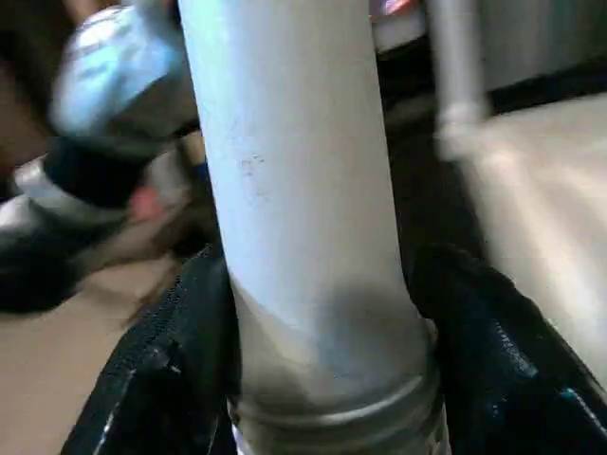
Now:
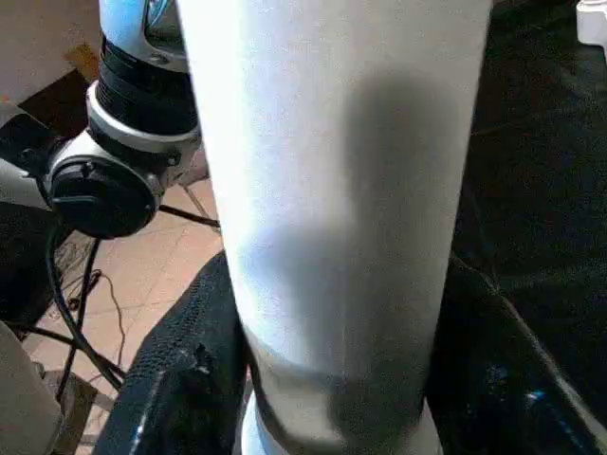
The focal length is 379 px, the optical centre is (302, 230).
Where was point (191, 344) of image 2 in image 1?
[164, 342]
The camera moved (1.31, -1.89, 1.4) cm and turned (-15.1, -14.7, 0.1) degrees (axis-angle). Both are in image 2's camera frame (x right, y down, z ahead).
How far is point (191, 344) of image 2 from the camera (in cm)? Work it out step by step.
Match in image 1: (164, 342)
Lens distortion: small
With the camera's turn undone = (164, 342) rotated by (15.1, 14.7, -0.1) degrees = (271, 235)
Shift in y = 235 - 344 = -109 px
Pixels from centre = 235 - 230 = 5 px
Depth = (focal length × move down - pixels from centre × move ahead) / shift = (379 × (-1.89) - 5 × 1.4) / (-109) = (-716.31 - 7) / (-109) = -723.31 / (-109) = 6.6 cm
